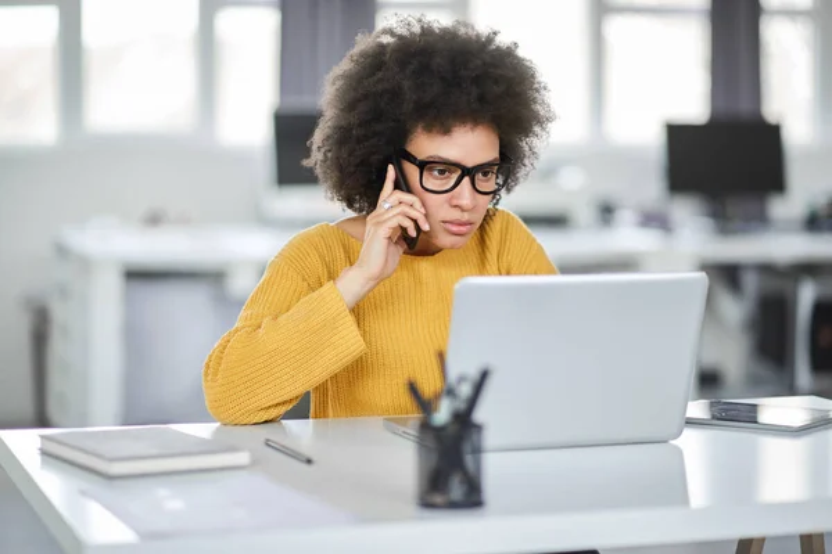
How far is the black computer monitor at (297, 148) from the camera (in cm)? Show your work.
Edge pixels: (297, 110), (297, 185)
Actual size ≈ 32.9 cm
Size in pixels = 185 - 110 = 75 px
Focal length ≈ 2020 px
Distance from the camera = focal length * actual size / size in pixels = 2020 * 32.9 / 75 = 886.1 cm
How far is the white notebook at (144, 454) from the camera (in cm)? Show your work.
Edge pixels: (54, 457), (234, 445)
Actual size ≈ 25.6 cm
Size in pixels = sqrt((234 - 54)^2 + (457 - 445)^2) = 180 px
Distance from the camera = focal length * actual size / size in pixels = 2020 * 25.6 / 180 = 287.3 cm
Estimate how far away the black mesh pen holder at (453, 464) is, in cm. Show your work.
Edge pixels: (453, 420), (452, 508)
Actual size ≈ 11.3 cm
Size in pixels = sqrt((453 - 452)^2 + (508 - 420)^2) = 88 px
Distance from the camera = focal length * actual size / size in pixels = 2020 * 11.3 / 88 = 259.4 cm
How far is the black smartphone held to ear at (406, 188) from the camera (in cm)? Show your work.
Edge pixels: (399, 150), (413, 251)
Actual size ≈ 18.0 cm
Size in pixels = sqrt((413 - 399)^2 + (251 - 150)^2) = 102 px
Distance from the camera = focal length * actual size / size in pixels = 2020 * 18.0 / 102 = 356.5 cm
